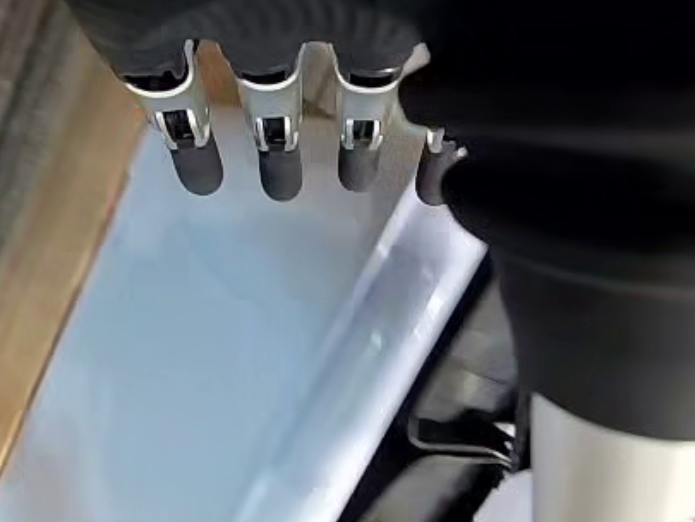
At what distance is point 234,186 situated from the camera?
29.2 cm

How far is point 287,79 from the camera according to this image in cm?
13.1

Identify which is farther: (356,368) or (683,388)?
(356,368)

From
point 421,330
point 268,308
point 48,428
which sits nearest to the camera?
point 421,330

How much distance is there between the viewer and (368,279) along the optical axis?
202 millimetres

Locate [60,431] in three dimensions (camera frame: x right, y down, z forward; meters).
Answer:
(-0.217, 0.129, 0.386)

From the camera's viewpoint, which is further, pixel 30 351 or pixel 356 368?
pixel 30 351

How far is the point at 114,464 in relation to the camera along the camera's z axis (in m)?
0.312

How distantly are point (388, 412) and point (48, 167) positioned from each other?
1.711ft

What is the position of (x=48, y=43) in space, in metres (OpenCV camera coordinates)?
(-0.307, -0.222, 0.554)

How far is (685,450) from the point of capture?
0.068m

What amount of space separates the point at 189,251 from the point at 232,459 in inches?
5.26

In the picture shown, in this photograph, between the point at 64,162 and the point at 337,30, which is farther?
the point at 64,162

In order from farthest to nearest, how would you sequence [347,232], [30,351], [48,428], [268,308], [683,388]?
[30,351]
[48,428]
[268,308]
[347,232]
[683,388]

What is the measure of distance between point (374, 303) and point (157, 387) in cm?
16.8

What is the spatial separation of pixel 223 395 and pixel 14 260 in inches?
17.55

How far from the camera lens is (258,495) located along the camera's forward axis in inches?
8.28

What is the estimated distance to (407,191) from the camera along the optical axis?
199 millimetres

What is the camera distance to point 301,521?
0.662 feet

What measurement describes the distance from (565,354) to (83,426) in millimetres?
376

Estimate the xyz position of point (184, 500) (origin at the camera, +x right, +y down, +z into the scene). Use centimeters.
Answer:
(-7.9, 11.6, 24.8)

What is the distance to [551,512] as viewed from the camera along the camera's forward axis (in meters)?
0.085

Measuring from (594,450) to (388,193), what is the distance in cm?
14.3
